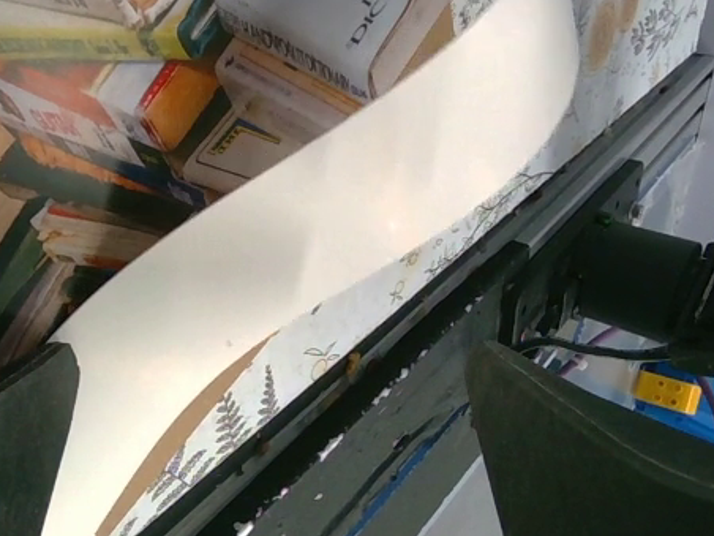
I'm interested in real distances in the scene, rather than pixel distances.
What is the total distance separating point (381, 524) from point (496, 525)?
0.20 metres

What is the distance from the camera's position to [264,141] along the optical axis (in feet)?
0.60

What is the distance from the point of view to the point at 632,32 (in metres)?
0.42

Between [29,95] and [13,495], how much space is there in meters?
0.07

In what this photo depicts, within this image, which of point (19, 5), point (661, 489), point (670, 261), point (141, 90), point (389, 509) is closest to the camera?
point (661, 489)

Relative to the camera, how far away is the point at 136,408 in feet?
0.55

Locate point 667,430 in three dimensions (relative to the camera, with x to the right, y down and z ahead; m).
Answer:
(0.041, 0.022, 0.096)

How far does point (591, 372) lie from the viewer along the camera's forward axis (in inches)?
22.61

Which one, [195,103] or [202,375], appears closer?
[195,103]

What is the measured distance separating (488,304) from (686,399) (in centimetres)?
54.9

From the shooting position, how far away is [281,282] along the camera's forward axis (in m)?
0.18

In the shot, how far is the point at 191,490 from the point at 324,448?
0.07m

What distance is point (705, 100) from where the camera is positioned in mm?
662

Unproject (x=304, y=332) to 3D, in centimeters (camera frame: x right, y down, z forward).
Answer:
(-1.8, 2.2, 22.8)

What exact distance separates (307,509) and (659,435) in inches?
7.69

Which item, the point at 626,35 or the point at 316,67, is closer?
the point at 316,67

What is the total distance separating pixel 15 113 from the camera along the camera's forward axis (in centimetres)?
12.2

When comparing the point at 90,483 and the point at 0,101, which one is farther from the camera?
the point at 90,483

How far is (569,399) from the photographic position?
109 mm

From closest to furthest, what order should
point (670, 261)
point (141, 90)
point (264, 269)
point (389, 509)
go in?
point (141, 90) < point (264, 269) < point (389, 509) < point (670, 261)

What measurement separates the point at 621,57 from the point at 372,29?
0.878 feet

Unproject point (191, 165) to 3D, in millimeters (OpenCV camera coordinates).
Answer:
(-41, -25, 163)

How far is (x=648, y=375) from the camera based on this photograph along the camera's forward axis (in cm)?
81.3
